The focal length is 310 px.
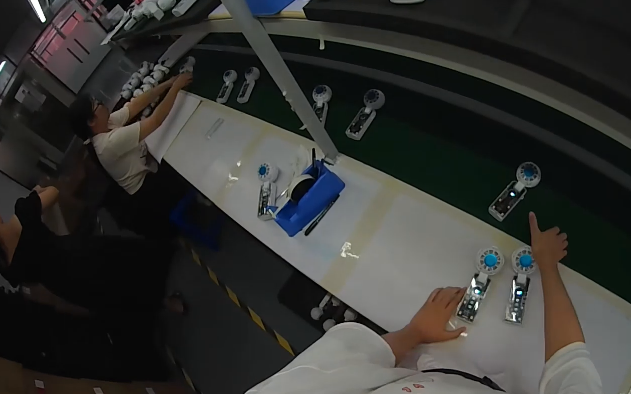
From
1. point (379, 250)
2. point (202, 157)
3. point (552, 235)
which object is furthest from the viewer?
point (202, 157)

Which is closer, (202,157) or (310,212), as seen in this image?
(310,212)

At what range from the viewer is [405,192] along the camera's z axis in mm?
768

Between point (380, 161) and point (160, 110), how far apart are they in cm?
109.6

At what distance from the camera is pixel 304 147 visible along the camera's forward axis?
37.13 inches

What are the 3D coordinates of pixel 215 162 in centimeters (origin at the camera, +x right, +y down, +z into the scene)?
(-37.7, -13.2, 111.0)

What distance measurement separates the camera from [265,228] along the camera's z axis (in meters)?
0.89

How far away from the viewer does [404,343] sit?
1.915ft

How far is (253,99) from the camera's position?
116.7 cm

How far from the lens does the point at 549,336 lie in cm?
33.7

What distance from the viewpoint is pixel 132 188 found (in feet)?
4.42

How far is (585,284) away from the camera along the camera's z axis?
0.47 m

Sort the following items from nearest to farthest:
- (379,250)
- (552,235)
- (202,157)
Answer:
1. (552,235)
2. (379,250)
3. (202,157)

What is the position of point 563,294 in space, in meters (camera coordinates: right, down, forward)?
(0.409, 0.159, 0.373)

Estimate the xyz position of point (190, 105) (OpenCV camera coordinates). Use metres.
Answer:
(-0.592, -0.425, 1.315)

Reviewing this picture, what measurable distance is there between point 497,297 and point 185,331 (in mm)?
1858

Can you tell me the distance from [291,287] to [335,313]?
0.27 meters

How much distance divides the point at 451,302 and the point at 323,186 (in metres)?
0.41

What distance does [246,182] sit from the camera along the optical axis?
993 millimetres

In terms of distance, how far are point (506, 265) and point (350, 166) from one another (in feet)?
1.60

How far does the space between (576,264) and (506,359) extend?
281 mm
